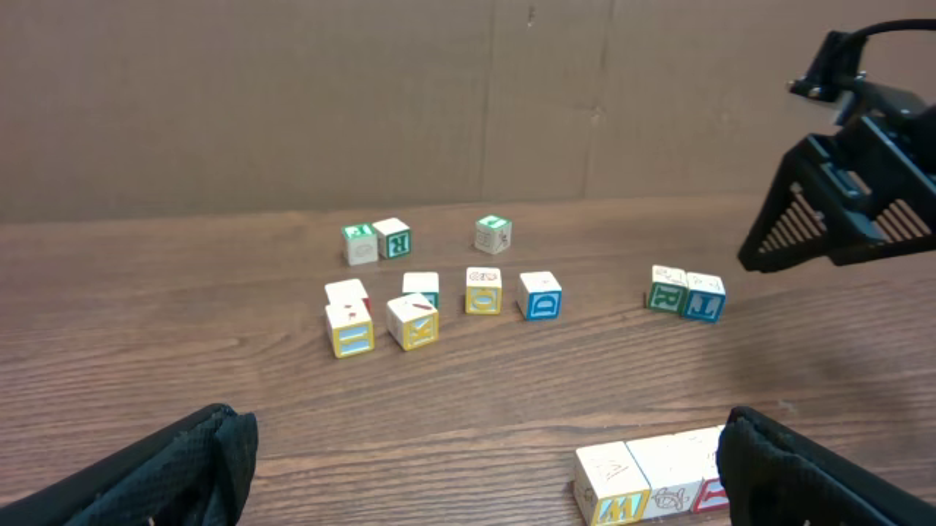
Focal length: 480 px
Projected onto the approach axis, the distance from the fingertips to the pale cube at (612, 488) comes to 97 millimetres.
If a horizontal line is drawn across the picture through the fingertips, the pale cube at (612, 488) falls below it.
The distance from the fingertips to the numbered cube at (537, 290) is 315 millimetres.
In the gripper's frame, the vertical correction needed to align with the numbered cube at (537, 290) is 125 millimetres down.
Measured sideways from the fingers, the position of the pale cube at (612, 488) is 74 millimetres right.
